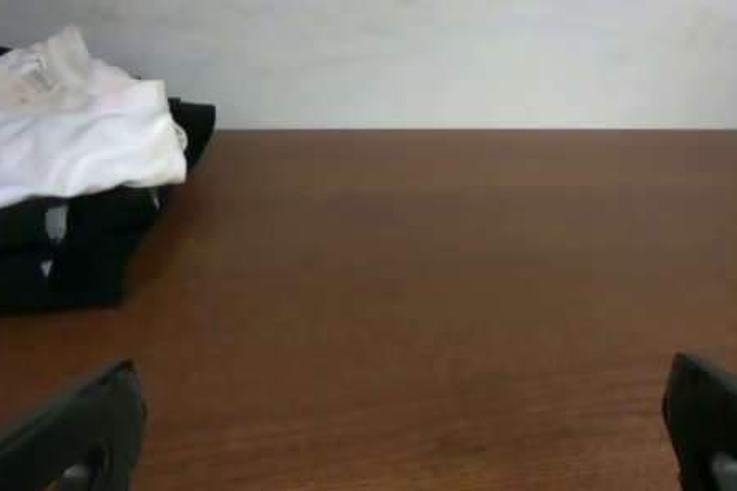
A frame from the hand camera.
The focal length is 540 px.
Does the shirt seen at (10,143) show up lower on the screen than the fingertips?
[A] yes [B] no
[B]
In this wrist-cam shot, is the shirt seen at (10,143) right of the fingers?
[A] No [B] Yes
[A]
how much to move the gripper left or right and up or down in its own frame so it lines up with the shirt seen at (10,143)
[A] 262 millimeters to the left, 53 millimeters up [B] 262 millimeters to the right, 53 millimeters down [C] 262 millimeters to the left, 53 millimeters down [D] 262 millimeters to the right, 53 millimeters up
[C]
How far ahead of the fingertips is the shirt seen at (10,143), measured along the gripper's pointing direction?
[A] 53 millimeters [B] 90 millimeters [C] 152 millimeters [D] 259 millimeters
[D]
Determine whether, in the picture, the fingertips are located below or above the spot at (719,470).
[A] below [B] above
[B]
